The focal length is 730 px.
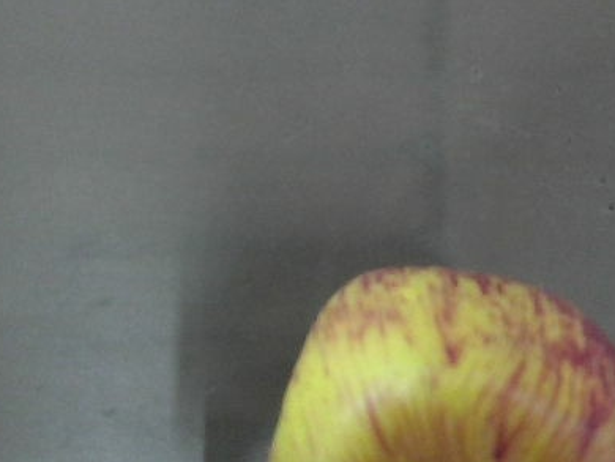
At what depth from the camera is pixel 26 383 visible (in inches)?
6.08

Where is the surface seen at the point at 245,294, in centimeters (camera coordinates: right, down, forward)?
(-1.3, 1.3, 15.0)

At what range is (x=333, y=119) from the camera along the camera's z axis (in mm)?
148

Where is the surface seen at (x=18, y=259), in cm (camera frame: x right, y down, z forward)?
(-6.0, 0.6, 15.4)

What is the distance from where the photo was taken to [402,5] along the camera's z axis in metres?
0.147

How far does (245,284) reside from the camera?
15.0 cm

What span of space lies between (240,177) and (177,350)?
38 millimetres

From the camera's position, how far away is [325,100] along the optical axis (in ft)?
0.487

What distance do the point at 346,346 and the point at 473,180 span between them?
0.055 meters

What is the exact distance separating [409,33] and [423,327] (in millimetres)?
69

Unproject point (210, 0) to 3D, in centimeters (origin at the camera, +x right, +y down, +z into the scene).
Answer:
(-2.0, -4.7, 15.0)

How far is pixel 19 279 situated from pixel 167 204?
3.5 cm

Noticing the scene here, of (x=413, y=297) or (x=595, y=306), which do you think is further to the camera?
(x=595, y=306)

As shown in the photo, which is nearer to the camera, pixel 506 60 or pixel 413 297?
pixel 413 297

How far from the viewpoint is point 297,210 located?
149 millimetres

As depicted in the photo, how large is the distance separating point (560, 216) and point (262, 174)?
6.1 cm

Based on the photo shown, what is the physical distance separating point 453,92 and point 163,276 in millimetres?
70

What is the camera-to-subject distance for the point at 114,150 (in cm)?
15.2

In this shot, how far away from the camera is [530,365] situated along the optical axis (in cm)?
9.9

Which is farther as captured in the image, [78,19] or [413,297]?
[78,19]

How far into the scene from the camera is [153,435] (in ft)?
0.500
